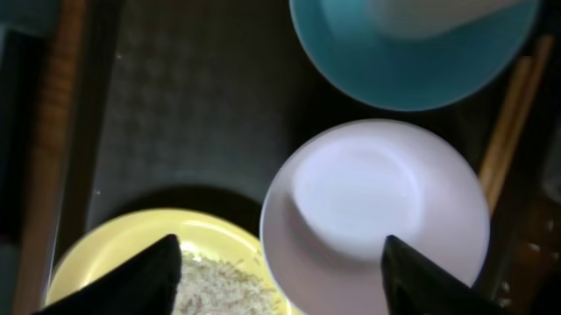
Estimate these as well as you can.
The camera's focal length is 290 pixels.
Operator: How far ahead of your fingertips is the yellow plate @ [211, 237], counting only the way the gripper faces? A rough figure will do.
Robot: Something like 3 in.
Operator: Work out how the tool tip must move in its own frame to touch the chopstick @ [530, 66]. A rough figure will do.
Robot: The gripper should go 6 in right, 2 in up and 5 in forward.
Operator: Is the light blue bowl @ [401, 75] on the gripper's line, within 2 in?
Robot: No.
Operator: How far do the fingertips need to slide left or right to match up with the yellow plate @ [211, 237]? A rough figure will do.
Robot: 2 in left.
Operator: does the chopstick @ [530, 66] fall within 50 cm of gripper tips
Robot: Yes.
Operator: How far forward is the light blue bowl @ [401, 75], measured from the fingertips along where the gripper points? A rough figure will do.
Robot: Around 4 in forward.
